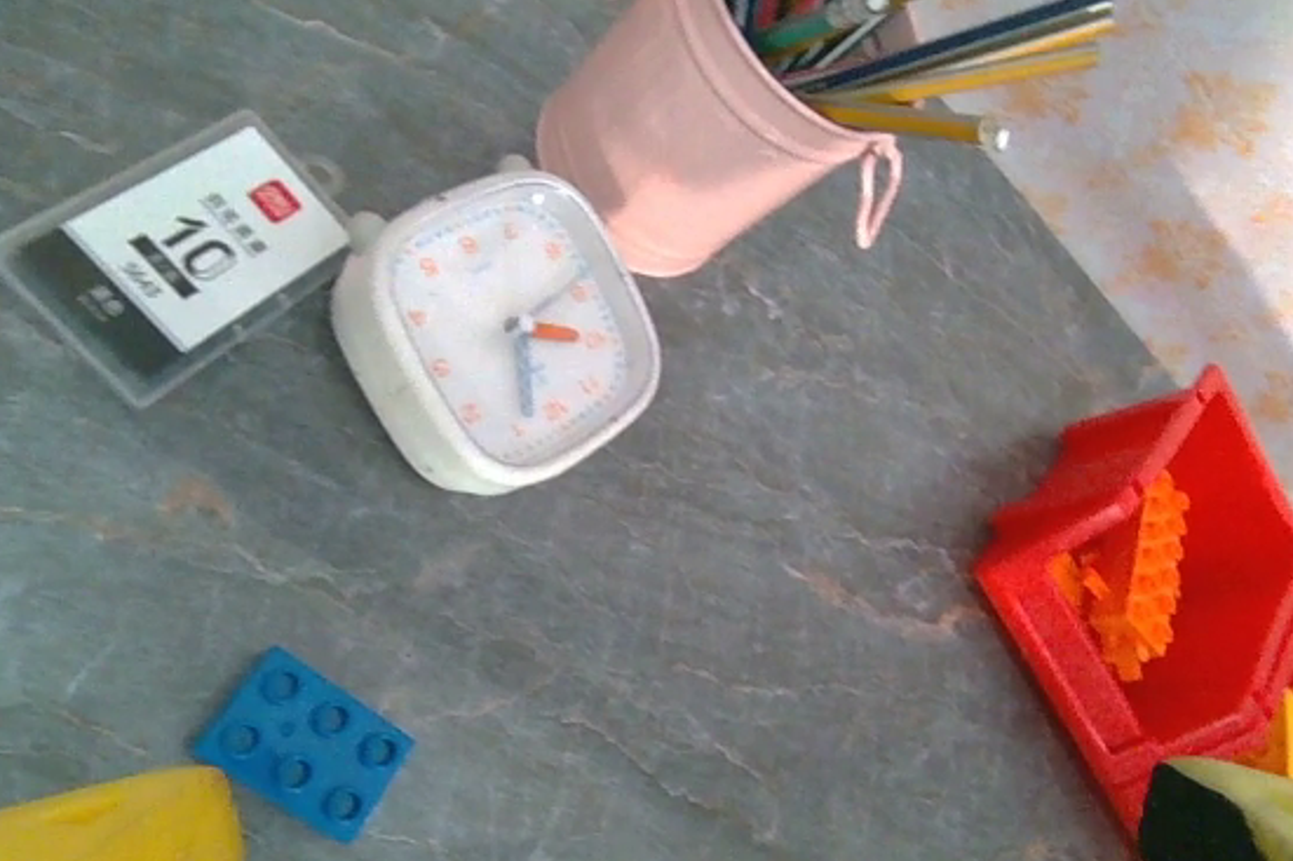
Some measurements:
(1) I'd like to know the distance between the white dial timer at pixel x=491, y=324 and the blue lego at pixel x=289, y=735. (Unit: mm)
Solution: 133
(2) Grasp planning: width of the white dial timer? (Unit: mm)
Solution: 95
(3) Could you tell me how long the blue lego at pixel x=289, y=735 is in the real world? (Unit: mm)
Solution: 48
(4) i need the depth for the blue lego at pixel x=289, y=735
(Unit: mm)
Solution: 242
